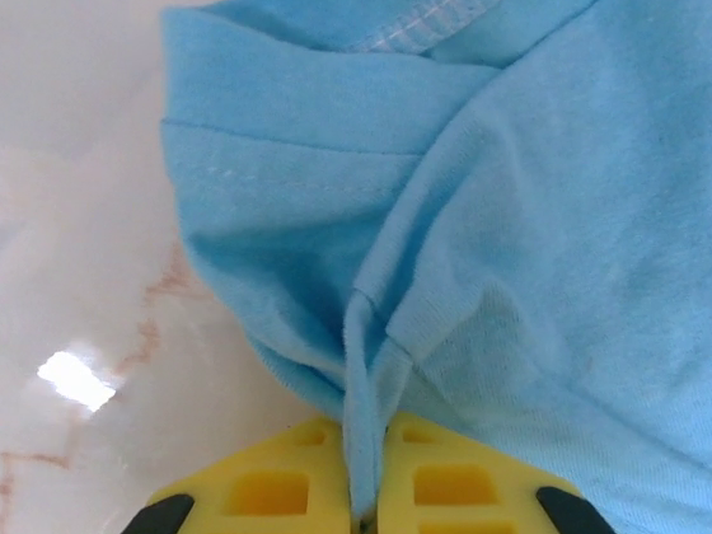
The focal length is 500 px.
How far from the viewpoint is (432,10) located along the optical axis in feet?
0.282

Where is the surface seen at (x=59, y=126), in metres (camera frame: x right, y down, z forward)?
(-0.051, -0.024, 0.084)

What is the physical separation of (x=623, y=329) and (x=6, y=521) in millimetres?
120

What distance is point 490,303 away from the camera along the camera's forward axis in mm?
91

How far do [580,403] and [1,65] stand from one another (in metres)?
0.120

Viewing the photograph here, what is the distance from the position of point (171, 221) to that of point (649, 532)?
114 mm

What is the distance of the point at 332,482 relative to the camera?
0.066 m

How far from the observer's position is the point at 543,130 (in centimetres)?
9.1

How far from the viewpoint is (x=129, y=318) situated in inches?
3.52

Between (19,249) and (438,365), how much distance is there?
0.251 feet

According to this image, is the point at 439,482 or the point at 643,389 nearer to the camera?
the point at 439,482

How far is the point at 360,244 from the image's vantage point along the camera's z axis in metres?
0.090

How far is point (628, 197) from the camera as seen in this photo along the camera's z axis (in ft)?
0.313

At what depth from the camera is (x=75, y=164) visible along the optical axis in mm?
85

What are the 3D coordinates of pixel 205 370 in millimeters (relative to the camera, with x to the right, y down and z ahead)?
(-28, 19, 92)

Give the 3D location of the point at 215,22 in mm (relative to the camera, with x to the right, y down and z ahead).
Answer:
(-23, -41, 82)

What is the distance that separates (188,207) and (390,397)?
0.047 metres

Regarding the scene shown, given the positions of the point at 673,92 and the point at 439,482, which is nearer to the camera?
the point at 439,482

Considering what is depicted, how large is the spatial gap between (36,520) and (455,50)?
11.4 cm

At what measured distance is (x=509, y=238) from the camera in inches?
3.59

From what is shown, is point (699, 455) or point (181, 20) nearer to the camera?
point (181, 20)
